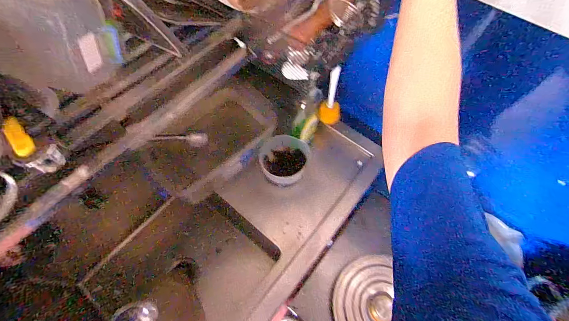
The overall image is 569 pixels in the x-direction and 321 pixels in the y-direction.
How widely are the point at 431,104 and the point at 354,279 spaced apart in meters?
0.891

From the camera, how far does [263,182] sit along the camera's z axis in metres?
0.849

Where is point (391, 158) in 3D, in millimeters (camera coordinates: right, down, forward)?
(125, -3, 313)

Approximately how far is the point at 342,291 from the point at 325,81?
766 millimetres

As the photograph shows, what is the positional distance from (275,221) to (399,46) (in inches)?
24.11

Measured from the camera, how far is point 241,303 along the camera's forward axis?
0.736 meters

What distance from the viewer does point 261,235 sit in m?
0.805

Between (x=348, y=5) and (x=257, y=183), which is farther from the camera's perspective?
(x=257, y=183)

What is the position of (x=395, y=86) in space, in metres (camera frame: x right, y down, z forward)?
(0.134, -0.089, 0.327)

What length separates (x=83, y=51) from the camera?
1.251 ft

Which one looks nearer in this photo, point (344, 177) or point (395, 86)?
point (395, 86)

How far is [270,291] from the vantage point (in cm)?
74.7

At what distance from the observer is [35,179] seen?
0.373 m

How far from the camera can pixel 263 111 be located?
2.721 feet

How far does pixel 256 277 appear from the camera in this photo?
77.7 centimetres

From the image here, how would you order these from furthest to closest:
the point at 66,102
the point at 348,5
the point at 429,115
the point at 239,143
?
the point at 239,143 > the point at 348,5 > the point at 66,102 > the point at 429,115

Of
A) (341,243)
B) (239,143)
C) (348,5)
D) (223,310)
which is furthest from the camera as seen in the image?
(341,243)

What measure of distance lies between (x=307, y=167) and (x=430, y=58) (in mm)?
590

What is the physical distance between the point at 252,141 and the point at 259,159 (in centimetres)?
6.0

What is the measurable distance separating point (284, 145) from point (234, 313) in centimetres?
49.3

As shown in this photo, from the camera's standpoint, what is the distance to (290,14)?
0.532 meters

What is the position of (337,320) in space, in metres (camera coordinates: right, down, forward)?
(0.193, 0.585, 0.990)

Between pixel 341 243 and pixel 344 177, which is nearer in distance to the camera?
pixel 344 177
